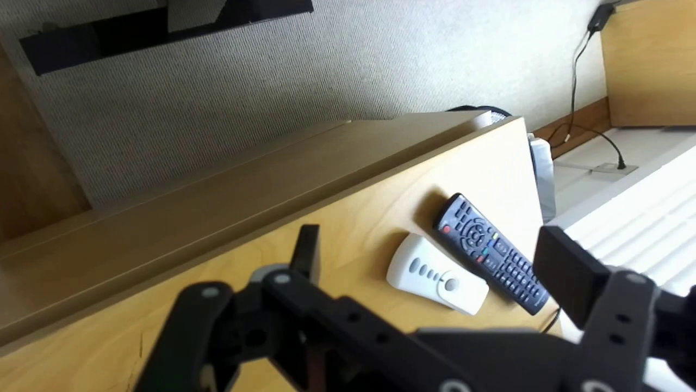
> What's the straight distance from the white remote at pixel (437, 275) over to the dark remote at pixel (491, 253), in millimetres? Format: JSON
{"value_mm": 79}
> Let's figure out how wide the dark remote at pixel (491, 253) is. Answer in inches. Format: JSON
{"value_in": 2.2}
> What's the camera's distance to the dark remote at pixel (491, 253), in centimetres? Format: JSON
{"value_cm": 45.2}
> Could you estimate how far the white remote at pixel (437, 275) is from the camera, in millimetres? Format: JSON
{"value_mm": 417}
